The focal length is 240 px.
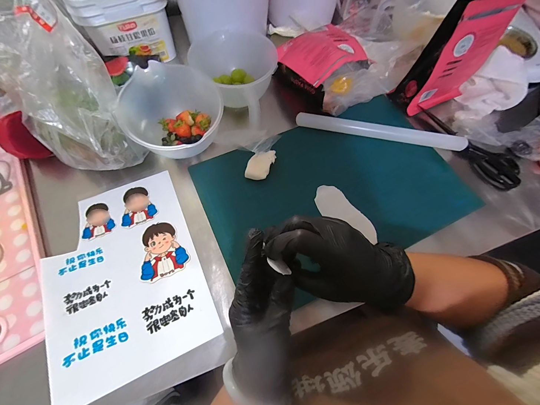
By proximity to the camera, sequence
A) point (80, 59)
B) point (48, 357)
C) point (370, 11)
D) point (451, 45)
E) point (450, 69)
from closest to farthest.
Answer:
point (48, 357)
point (80, 59)
point (451, 45)
point (450, 69)
point (370, 11)

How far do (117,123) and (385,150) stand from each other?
0.463 m

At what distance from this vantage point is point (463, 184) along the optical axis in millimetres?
423

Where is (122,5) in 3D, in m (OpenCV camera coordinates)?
(-0.267, -0.357, 0.432)

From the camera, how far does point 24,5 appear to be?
0.901 feet

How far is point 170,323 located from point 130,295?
2.89 inches

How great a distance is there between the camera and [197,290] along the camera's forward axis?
35.1 centimetres

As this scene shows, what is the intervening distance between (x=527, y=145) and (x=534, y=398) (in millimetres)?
467

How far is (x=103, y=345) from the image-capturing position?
1.043 feet

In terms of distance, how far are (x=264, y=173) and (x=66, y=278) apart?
0.334 metres

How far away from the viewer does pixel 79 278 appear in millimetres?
348

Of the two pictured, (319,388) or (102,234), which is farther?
(102,234)

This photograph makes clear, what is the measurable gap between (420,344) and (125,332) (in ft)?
1.221

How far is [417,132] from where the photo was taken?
449 millimetres

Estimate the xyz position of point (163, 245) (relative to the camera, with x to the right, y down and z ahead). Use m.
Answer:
(-0.168, 0.067, 0.374)

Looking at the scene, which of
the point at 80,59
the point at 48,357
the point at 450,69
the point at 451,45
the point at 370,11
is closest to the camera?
the point at 48,357

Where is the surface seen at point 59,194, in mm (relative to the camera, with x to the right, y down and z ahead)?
(-388, -15, 439)

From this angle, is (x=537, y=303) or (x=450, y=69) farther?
(x=450, y=69)

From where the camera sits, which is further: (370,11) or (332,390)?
(370,11)

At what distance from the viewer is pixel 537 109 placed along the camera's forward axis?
1.645 feet

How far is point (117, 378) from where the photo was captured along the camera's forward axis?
0.302 metres

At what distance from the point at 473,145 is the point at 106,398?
70.5 centimetres

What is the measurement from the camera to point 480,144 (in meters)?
0.466
